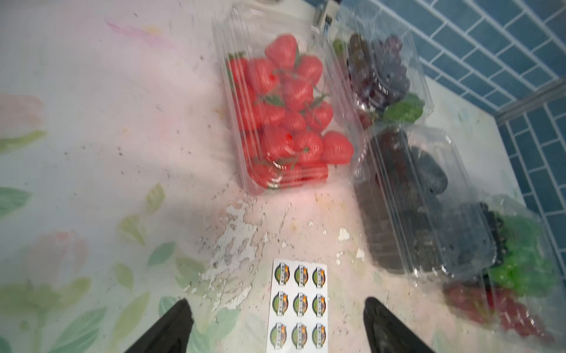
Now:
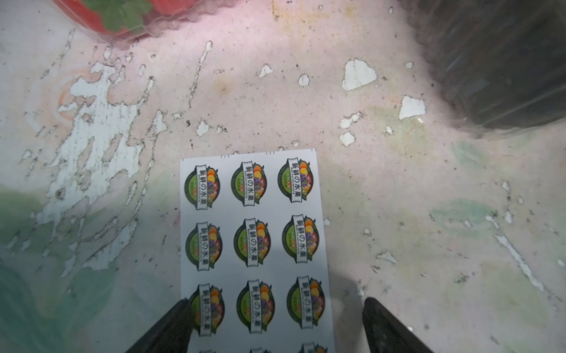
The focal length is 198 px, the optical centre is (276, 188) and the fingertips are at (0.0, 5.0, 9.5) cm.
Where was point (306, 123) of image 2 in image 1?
[324, 251]
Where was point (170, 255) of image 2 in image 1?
[265, 306]
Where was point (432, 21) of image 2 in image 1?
[368, 219]
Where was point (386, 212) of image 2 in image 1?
[349, 298]
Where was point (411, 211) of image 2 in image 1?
[358, 298]
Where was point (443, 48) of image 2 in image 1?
[371, 234]
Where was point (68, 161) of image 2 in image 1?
[221, 248]
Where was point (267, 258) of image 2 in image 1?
[305, 313]
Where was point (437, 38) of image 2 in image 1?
[369, 227]
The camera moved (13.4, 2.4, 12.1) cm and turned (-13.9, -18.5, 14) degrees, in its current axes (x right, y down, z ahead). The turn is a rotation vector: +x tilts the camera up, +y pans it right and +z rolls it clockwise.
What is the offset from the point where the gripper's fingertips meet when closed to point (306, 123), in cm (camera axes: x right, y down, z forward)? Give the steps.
Same point in image 1: (324, 251)
Lens distortion: small
Corrected for the turn = (324, 251) rotated by (13.9, 18.5, -14) degrees = (406, 183)
Shift in x = 406 - 306 = 100 px
Pixels from centre = 406 - 276 = 130 px
Depth = (focal length * move right - pixels from centre * move ahead) / shift = (198 * 13.4 - 130 * 12.1) / 100 = (2653.2 - 1573) / 100 = 1080.2 / 100 = 10.8 cm
Right of the camera ~ 1.6 cm
Down from the camera ~ -3.3 cm
Offset = (right, down, depth) - fingertips = (1.6, -3.3, 10.8) - (0.0, 5.0, 9.5) = (1.6, -8.3, 1.3) cm
Between the fingers? no
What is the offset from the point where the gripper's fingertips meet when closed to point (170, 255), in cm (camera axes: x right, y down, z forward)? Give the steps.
Same point in image 1: (265, 306)
Lens distortion: small
Corrected for the turn = (265, 306) rotated by (13.9, 18.5, -14) degrees = (350, 244)
Shift in x = 350 - 170 = 180 px
Pixels from centre = 350 - 276 = 74 px
Depth = (focal length * move right - pixels from centre * move ahead) / shift = (198 * 13.4 - 74 * 12.1) / 180 = (2653.2 - 895.4) / 180 = 1757.8 / 180 = 9.8 cm
Right of the camera ~ -5.2 cm
Down from the camera ~ 3.1 cm
Offset = (right, down, depth) - fingertips = (-5.2, 3.1, 9.8) - (0.0, 5.0, 9.5) = (-5.2, -1.9, 0.3) cm
Between the fingers? no
